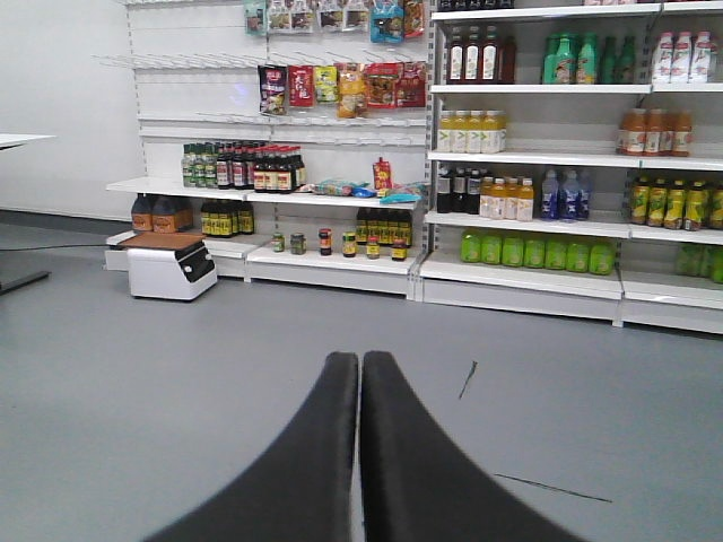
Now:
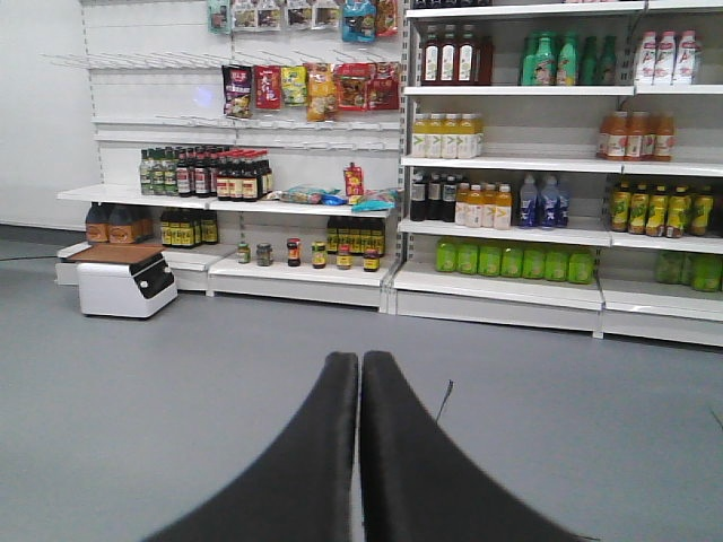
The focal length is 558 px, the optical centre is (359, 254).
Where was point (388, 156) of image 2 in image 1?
[414, 151]
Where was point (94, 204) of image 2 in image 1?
[139, 195]
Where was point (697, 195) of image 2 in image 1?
[715, 190]
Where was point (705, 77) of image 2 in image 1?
[721, 75]
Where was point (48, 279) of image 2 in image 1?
[97, 265]
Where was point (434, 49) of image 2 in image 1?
[459, 49]
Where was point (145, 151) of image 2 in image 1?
[187, 146]
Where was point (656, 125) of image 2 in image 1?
[674, 122]
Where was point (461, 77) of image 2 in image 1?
[485, 76]
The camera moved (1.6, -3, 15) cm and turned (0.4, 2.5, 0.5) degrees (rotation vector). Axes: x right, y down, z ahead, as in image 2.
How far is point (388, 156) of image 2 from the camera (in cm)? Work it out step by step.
In image 1: (414, 151)
Lens distortion: small
With the camera's turn undone = (414, 151) rotated by (-0.4, -2.5, -0.5) degrees = (389, 155)
Parallax in x = 389 - 388 = 1 px, too small to triangulate
Depth ~ 281.8 cm
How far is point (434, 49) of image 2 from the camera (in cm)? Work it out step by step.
In image 1: (459, 49)
Lens distortion: small
With the camera's turn undone = (459, 49) rotated by (-0.4, -2.5, -0.5) degrees = (432, 54)
Parallax in y = 54 - 49 = 5 px, too small to triangulate
Depth ~ 233.0 cm
